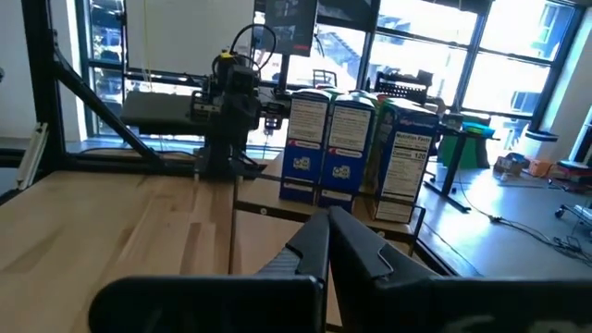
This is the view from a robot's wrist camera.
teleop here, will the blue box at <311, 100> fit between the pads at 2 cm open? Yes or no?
No
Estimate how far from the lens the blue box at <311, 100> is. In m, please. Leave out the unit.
0.311
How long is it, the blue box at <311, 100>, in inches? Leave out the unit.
4.9
